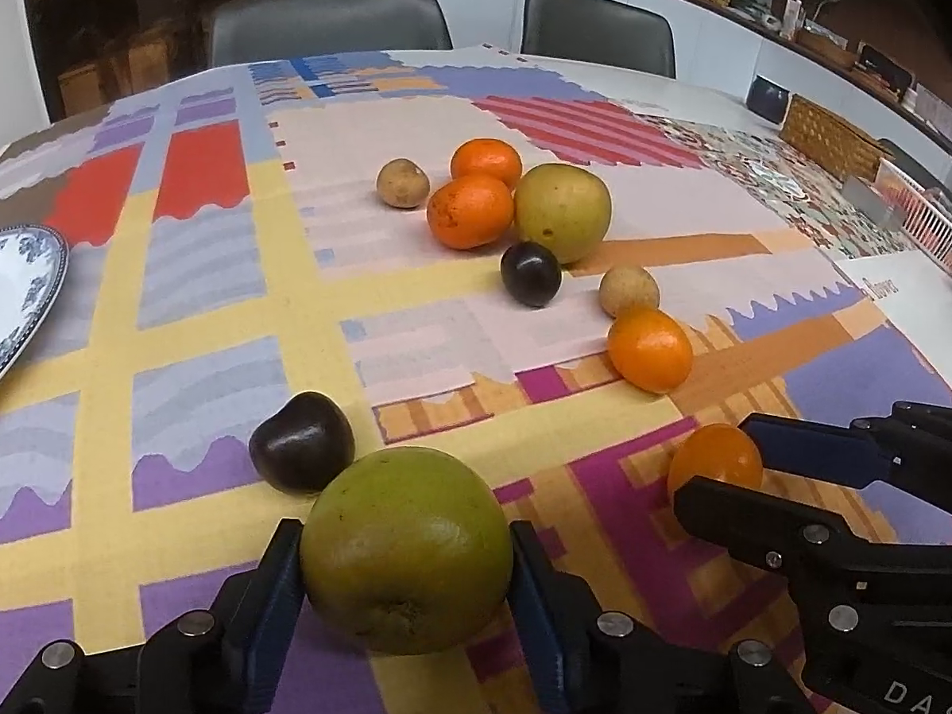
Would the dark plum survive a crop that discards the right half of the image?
Yes.

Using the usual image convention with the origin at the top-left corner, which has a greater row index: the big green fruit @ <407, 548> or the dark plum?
The big green fruit.

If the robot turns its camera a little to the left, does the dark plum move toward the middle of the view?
Yes.

